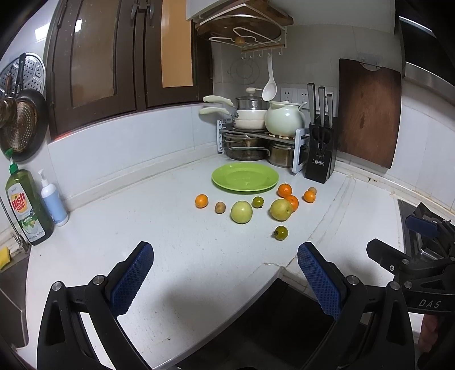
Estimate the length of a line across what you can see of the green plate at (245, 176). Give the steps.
Actual span ≈ 22.2 cm
Edges: (211, 178), (279, 178)
Apparent span = 279 - 211 = 68 px
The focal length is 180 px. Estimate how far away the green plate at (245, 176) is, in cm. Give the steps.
Depth = focal length × actual span / apparent span = 180 × 22.2 / 68 = 58.8 cm
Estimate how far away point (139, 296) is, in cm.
22.3
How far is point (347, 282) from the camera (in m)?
0.061
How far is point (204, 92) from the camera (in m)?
0.763
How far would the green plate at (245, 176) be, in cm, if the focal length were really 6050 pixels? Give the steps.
Depth = focal length × actual span / apparent span = 6050 × 22.2 / 68 = 1975.1 cm
